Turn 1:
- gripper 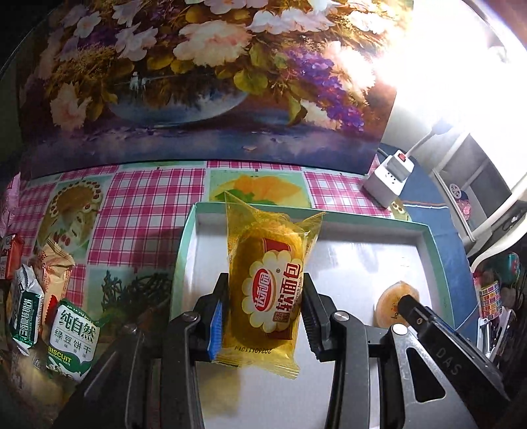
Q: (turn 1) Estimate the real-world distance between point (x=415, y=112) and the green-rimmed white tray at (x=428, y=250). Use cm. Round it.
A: 33
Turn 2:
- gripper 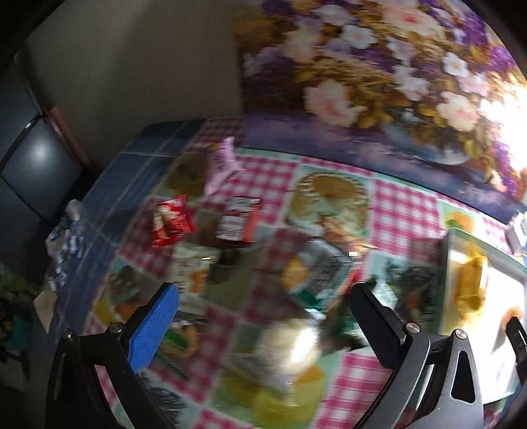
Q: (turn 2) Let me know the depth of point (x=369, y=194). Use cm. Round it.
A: 26
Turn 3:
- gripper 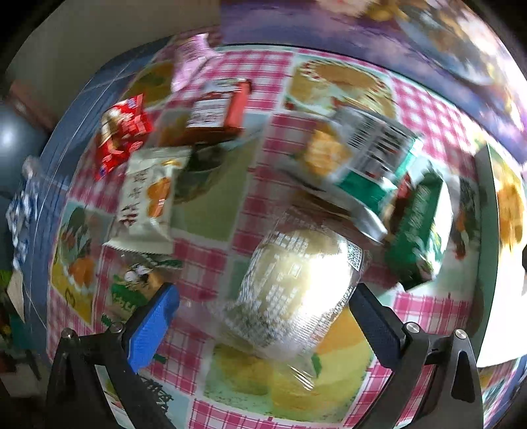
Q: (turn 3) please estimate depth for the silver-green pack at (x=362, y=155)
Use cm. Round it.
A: 8
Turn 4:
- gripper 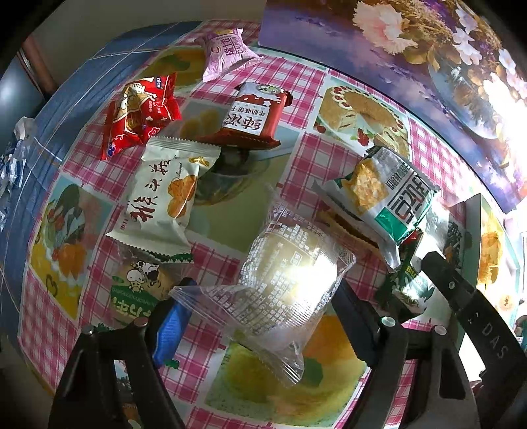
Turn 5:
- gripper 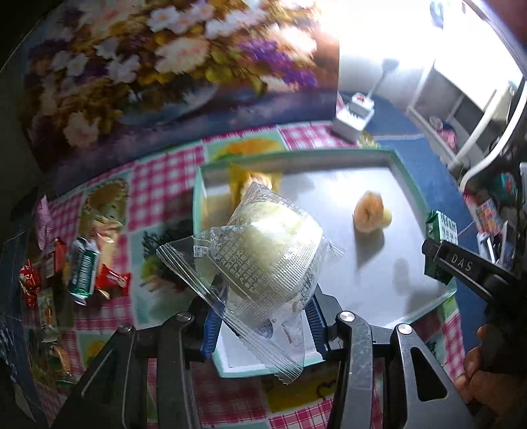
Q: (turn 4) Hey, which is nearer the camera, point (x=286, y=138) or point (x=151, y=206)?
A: point (x=151, y=206)
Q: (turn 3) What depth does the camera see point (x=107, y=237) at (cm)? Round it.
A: 15
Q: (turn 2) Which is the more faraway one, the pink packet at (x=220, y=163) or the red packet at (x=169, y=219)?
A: pink packet
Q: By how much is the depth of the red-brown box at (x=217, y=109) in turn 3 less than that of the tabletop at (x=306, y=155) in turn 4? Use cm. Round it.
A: 2
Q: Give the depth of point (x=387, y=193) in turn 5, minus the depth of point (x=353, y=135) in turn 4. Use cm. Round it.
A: 8
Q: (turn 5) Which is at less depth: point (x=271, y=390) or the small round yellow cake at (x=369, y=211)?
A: point (x=271, y=390)
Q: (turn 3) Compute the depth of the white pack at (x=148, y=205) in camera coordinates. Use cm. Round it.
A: 13
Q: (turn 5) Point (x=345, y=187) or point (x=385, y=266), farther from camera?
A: point (x=345, y=187)
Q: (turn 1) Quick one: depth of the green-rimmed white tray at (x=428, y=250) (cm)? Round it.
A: 20
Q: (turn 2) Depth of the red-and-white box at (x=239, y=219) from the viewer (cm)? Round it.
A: 25
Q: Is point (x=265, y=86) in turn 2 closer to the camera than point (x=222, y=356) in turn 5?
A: no
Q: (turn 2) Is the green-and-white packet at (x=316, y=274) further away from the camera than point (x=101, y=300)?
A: no
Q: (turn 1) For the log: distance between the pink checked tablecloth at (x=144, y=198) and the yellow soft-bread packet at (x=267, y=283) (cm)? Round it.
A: 17
